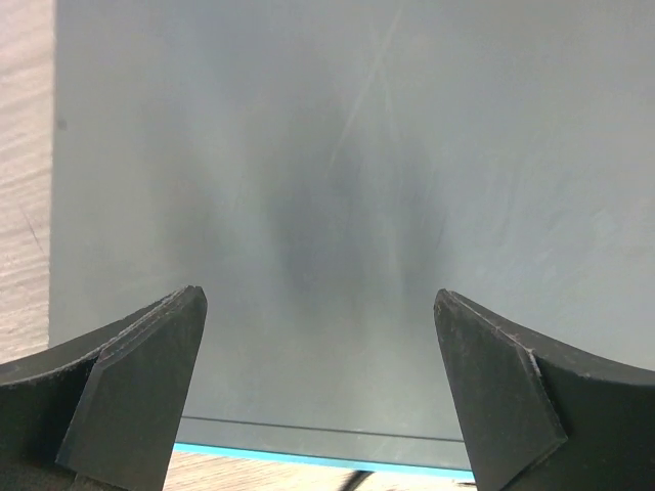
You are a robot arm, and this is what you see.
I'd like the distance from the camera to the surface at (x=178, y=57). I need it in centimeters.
Roughly 22.9 centimeters.
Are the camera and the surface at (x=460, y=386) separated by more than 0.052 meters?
yes
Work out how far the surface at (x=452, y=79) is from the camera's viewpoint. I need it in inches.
The surface at (x=452, y=79) sits about 8.2 inches away.
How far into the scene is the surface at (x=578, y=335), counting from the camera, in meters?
It's roughly 0.201 meters from the lens.
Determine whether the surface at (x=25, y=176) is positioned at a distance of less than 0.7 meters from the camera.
yes
